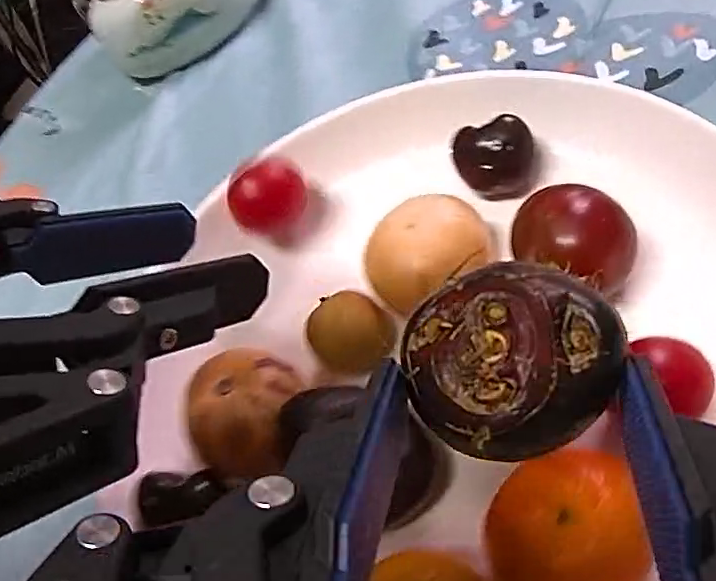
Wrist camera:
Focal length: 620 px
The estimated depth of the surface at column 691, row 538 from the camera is 66 mm.
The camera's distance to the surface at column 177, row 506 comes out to 182 mm.
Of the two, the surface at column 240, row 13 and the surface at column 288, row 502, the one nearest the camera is the surface at column 288, row 502.
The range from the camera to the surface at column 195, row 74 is 391 mm.
